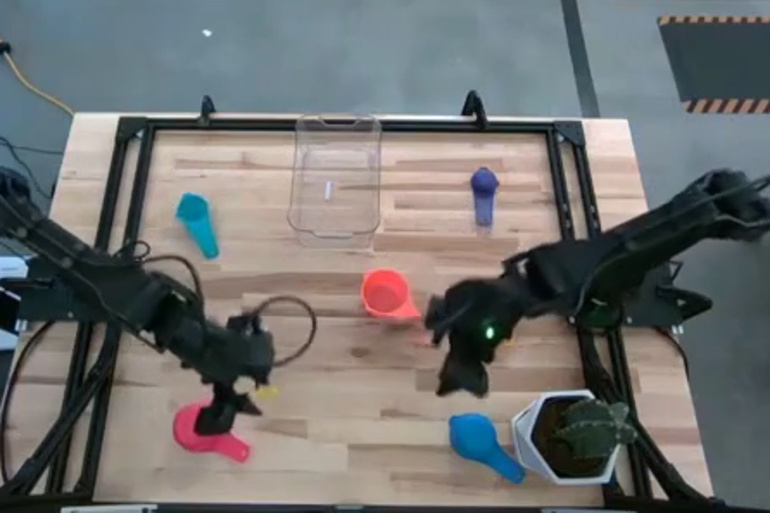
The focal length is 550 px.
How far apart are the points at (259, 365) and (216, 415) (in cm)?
8.2
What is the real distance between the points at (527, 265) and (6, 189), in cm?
67.3
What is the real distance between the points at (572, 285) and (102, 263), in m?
0.570
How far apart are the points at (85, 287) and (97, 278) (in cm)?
27.3
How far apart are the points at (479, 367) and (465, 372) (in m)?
0.033
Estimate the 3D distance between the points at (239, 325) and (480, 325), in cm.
34.1
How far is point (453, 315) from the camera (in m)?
0.756
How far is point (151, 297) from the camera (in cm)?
65.2
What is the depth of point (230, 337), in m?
0.641
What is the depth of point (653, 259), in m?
0.822
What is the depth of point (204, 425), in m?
0.694
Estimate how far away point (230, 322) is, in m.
0.814
